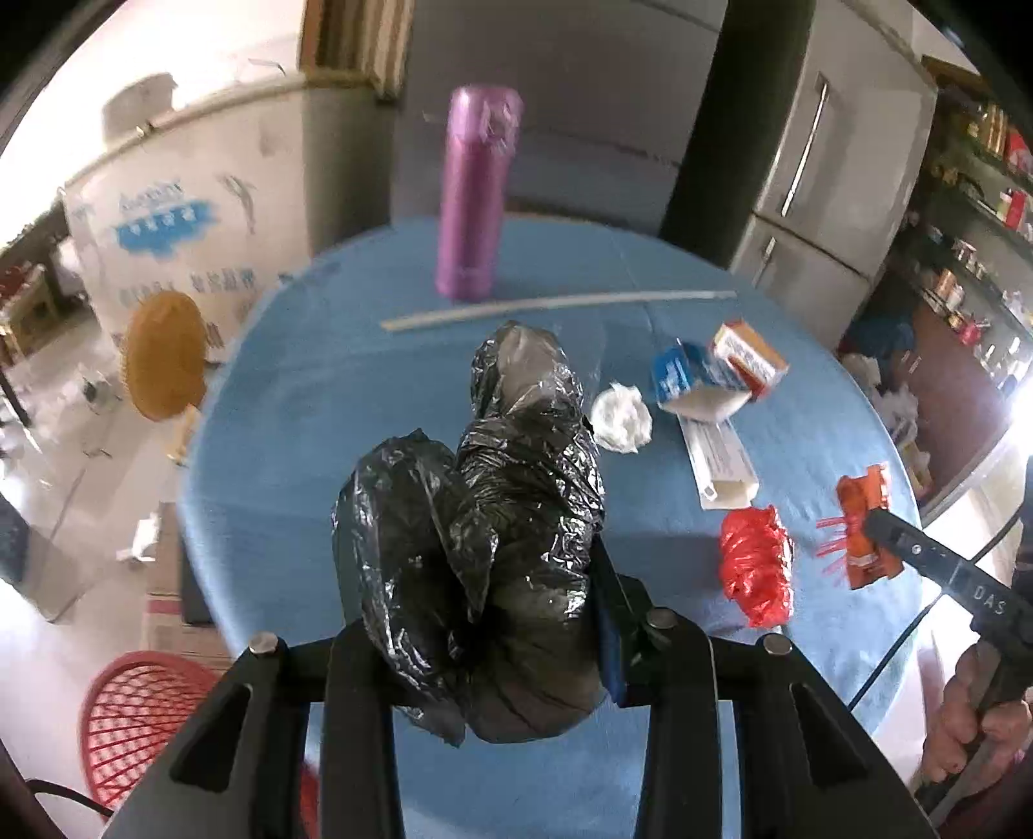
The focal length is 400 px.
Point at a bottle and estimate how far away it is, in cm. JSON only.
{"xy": [474, 193], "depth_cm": 30.9}
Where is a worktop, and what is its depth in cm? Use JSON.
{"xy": [309, 360], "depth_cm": 29.9}
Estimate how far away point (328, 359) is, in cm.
30.4
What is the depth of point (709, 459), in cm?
27.4
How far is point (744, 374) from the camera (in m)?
0.369
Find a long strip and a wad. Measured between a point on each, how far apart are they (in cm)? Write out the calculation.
Long strip: at (555, 305), depth ~ 41.1 cm
Wad: at (622, 415), depth ~ 26.8 cm
Difference in the image plane ~ 13.4 cm
Depth difference = 41.1 - 26.8 = 14.3 cm
Distance = sqrt(difference in the image plane**2 + depth difference**2) = sqrt(13.4**2 + 14.3**2) = 19.6 cm
